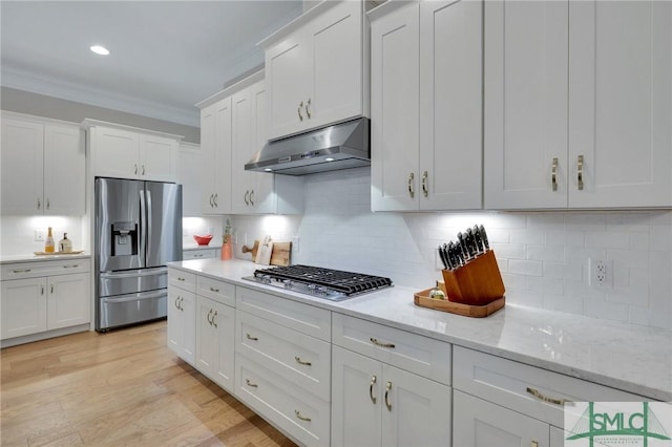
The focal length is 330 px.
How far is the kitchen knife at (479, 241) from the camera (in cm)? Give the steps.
Opposite edges: (476, 224), (483, 252)
Actual size across the view ≈ 14.2 cm
Apparent size = √((483 - 476)² + (252 - 224)²) = 29 px
Distance = focal length · actual size / apparent size = 330 · 14.2 / 29 = 161.6 cm
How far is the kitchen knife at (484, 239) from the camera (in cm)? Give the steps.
Opposite edges: (480, 225), (488, 250)
Actual size across the view ≈ 13.0 cm
Apparent size = √((488 - 480)² + (250 - 225)²) = 26 px
Distance = focal length · actual size / apparent size = 330 · 13.0 / 26 = 165.0 cm
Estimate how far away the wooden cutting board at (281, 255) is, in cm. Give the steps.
Opposite edges: (281, 241), (281, 265)
Actual size across the view ≈ 21.5 cm
Apparent size = 265 - 241 = 24 px
Distance = focal length · actual size / apparent size = 330 · 21.5 / 24 = 295.6 cm
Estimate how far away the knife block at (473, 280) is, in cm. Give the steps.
Opposite edges: (446, 294), (500, 272)
Actual size across the view ≈ 27.6 cm
Apparent size = √((500 - 446)² + (294 - 272)²) = 58 px
Distance = focal length · actual size / apparent size = 330 · 27.6 / 58 = 157.0 cm
